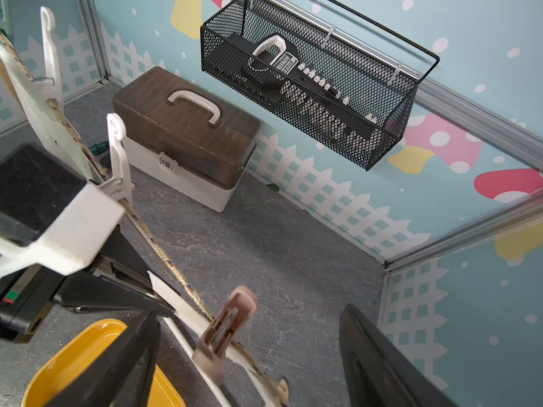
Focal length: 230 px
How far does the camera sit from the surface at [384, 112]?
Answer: roughly 0.487 m
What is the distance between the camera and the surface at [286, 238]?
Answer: roughly 0.694 m
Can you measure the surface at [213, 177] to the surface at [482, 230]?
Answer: roughly 0.623 m
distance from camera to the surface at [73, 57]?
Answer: roughly 0.670 m
